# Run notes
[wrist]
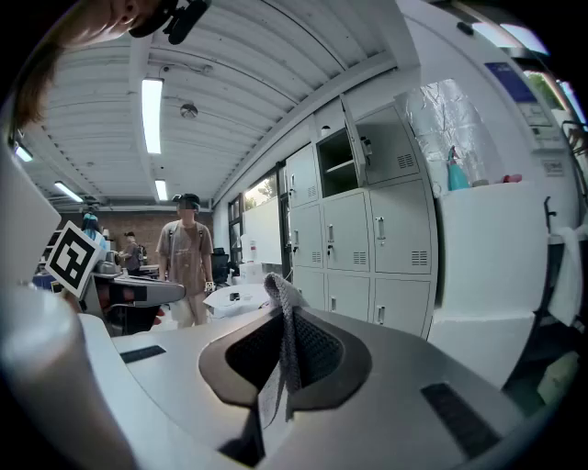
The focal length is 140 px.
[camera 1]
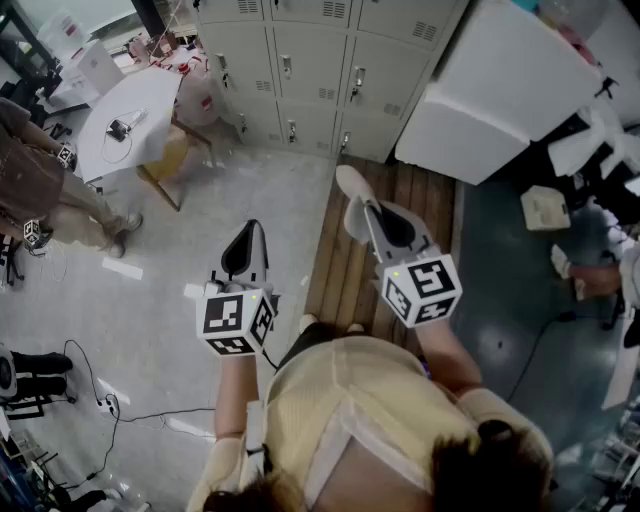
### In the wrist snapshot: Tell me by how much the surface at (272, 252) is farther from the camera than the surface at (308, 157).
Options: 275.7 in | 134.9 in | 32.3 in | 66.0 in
66.0 in

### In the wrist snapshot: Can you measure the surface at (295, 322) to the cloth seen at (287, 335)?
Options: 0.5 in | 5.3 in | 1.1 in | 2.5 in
0.5 in

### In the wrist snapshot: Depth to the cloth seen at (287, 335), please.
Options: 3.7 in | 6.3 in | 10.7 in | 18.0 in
3.7 in

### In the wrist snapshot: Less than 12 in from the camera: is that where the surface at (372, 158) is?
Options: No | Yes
No

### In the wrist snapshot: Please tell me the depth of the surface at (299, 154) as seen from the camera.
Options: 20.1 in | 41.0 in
41.0 in

